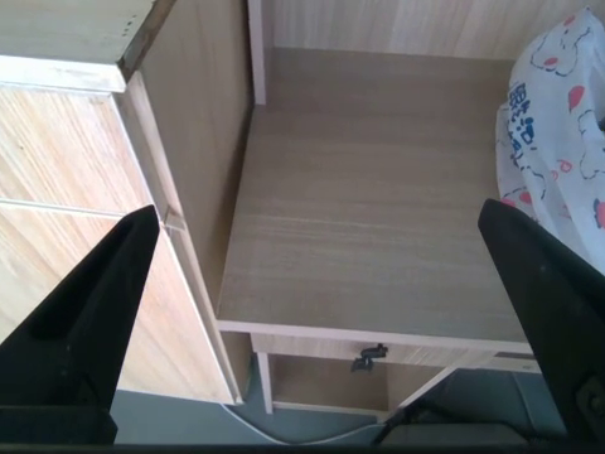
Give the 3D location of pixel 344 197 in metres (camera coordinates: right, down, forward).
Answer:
(0.051, -0.035, 0.505)

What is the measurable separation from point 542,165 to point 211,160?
354mm

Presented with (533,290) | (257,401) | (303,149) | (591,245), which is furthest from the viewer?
(257,401)

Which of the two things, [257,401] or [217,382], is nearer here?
[217,382]

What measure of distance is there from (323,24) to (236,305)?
1.508 feet

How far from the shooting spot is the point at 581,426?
0.09 metres

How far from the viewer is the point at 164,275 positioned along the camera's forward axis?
0.42m

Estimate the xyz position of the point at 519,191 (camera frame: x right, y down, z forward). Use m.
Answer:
(0.242, -0.040, 0.475)

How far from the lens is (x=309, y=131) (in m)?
0.57

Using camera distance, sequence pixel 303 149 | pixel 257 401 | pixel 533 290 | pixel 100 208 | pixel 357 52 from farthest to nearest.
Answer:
pixel 257 401
pixel 357 52
pixel 303 149
pixel 100 208
pixel 533 290

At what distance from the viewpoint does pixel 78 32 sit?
0.742 ft

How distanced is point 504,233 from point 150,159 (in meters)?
0.25

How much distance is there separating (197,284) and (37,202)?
0.18m

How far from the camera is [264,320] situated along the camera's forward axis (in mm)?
412

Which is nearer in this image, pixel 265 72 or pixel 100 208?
pixel 100 208

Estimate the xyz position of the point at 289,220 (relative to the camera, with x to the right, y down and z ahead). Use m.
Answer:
(-0.016, -0.008, 0.482)

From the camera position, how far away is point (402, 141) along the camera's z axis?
0.57 meters

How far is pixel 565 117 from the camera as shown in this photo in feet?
1.46

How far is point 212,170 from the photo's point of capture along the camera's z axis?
1.451ft

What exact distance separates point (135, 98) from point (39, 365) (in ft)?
0.70

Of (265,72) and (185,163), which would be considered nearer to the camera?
(185,163)

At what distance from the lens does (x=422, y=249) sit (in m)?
0.47

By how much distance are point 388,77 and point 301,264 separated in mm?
360
